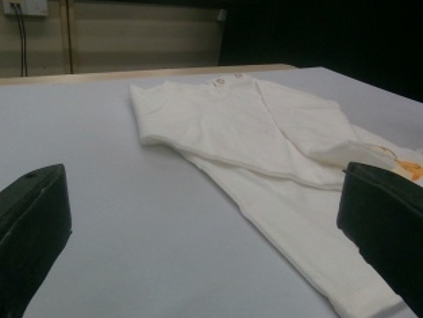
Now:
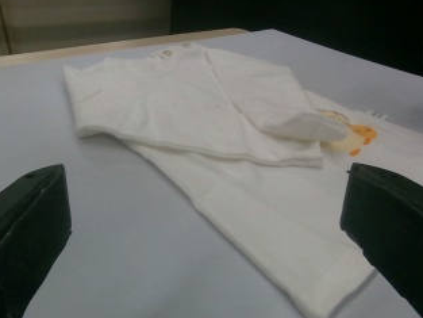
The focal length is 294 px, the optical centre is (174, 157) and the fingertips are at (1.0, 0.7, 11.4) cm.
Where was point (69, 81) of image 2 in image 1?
[135, 98]
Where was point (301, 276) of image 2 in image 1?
[341, 284]
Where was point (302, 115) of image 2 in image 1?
[348, 143]
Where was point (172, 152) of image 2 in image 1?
[223, 165]
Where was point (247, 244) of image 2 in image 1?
[290, 250]
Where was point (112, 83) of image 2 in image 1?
[171, 102]
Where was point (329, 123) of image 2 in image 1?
[375, 154]
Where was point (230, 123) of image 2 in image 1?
[277, 147]
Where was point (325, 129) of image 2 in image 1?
[371, 159]
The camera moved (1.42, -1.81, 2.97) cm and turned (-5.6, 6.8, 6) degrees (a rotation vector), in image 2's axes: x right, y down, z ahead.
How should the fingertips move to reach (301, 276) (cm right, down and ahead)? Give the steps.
In image 1: (341, 284)
Lens distortion: small
Corrected for the turn = (341, 284) rotated by (5.6, -6.8, -6) degrees = (303, 230)
Disparity in y = 230 - 276 = -46 px
Pixels from centre = 230 - 157 = 73 px
Depth = (focal length · move down - pixels from centre · move ahead) / disparity = (294 · (-1.81) - 73 · 2.97) / (-46) = (-532.14 - 216.81) / (-46) = -748.95 / (-46) = 16.3 cm
Right of the camera = (x - centre x) · depth / focal length = (301 - 174) · 16.3 / 294 = 7.0 cm
Down from the camera = (y - centre y) · depth / focal length = (276 - 157) · 16.3 / 294 = 6.6 cm
From the fingertips = (right, down, depth) - fingertips = (7.0, 6.6, 16.3) - (1.0, 0.7, 11.4) = (6.0, 5.9, 4.9) cm
Between the fingers? no
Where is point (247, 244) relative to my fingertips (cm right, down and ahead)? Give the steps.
In image 1: (290, 250)
Lens distortion: small
Corrected for the turn = (290, 250) rotated by (5.6, -6.8, -6) degrees = (256, 206)
Disparity in y = 206 - 244 = -38 px
Pixels from centre = 206 - 157 = 49 px
Depth = (focal length · move down - pixels from centre · move ahead) / disparity = (294 · (-1.81) - 49 · 2.97) / (-38) = (-532.14 - 145.53) / (-38) = -677.67 / (-38) = 17.8 cm
Right of the camera = (x - centre x) · depth / focal length = (247 - 174) · 17.8 / 294 = 4.4 cm
Down from the camera = (y - centre y) · depth / focal length = (244 - 157) · 17.8 / 294 = 5.3 cm
From the fingertips = (right, down, depth) - fingertips = (4.4, 5.3, 17.8) - (1.0, 0.7, 11.4) = (3.4, 4.6, 6.4) cm
Between the fingers? no
